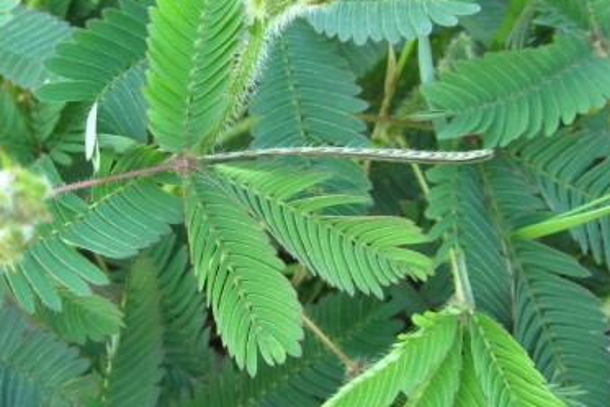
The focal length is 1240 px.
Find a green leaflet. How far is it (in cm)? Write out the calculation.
Position in the image: (327, 234)
Opposite edges: (215, 169), (424, 278)
Size in the image = sqrt((424 - 215)**2 + (278 - 169)**2) = 236 px
True size ~ 5.0 cm
Depth = focal length * true size / size in the image = 1240 * 5.0 / 236 = 26.3 cm
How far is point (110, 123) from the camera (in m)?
0.276
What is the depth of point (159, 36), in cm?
25.3
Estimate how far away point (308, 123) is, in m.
0.293
